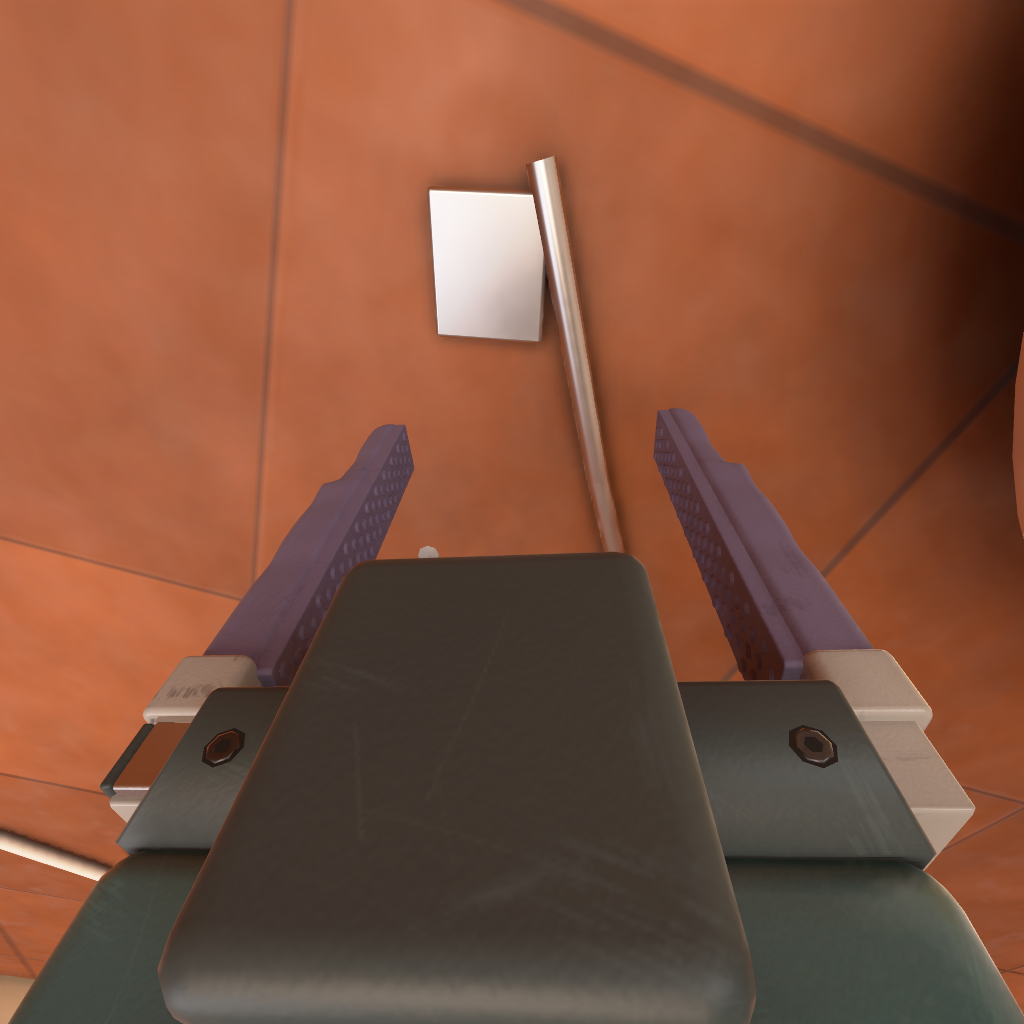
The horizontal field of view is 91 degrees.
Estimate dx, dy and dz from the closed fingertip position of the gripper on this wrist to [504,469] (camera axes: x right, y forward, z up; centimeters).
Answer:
(-1.0, 11.2, 0.0)

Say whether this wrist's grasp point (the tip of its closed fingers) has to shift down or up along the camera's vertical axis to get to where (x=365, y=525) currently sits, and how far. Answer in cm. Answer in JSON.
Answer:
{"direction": "down", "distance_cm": 2.7}

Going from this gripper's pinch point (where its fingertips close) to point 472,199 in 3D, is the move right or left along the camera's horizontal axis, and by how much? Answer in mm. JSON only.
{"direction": "left", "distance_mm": 22}

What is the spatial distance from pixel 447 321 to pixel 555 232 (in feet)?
0.200

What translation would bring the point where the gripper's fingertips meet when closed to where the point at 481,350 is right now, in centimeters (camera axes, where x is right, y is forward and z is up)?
(-2.1, 7.6, 5.4)

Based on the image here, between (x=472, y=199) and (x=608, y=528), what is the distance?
173mm

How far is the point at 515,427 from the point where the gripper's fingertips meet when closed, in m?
0.100

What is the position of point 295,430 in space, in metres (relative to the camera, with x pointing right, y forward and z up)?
(-0.117, 0.271, 0.044)

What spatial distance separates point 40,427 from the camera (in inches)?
10.90

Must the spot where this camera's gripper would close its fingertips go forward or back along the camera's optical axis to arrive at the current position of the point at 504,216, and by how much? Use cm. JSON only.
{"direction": "forward", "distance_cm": 3.5}

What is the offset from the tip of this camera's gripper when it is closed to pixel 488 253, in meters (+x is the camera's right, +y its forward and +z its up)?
(-0.016, 0.044, 0.085)

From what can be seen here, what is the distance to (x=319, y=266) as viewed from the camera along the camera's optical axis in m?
0.225

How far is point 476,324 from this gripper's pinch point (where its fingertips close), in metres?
0.091

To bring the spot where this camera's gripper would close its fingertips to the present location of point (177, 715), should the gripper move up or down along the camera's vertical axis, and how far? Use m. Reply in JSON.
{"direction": "down", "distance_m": 0.054}

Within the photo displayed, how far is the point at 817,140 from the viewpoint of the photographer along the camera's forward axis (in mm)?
192

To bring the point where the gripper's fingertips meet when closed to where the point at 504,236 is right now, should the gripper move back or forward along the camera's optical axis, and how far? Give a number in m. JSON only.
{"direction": "forward", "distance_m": 0.039}

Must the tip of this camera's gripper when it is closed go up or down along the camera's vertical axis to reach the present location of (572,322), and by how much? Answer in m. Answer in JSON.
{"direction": "up", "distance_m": 0.059}

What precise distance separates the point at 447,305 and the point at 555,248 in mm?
54

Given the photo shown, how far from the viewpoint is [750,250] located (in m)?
0.214

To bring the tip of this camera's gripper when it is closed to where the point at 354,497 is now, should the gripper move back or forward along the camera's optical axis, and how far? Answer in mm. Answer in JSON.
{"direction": "back", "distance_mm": 39}
